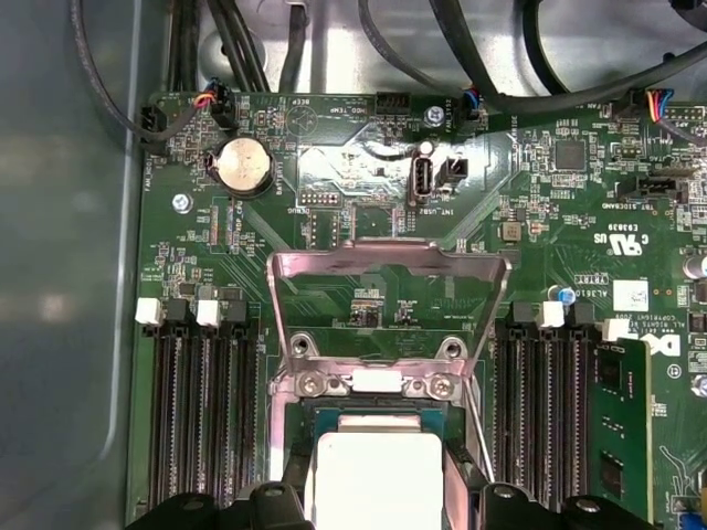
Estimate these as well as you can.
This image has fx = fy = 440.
Q1. Is distance camera to the surface at x=479, y=178 smaller than 7 cm?
A1. no

Q2. Seen from the camera, which is farther off, the surface at x=55, y=326 or the surface at x=276, y=352?
A2. the surface at x=276, y=352

Q3. Depth check: which is nearer the camera, the surface at x=106, y=117 or the surface at x=18, y=248?
A3. the surface at x=18, y=248

Q4. Estimate depth: the surface at x=166, y=218. Report lengths in centimeters.
A4. approx. 16.4 cm

Q5. What's the distance from my viewpoint to the surface at x=186, y=509 (centimeters)?
A5. approx. 9.6 cm

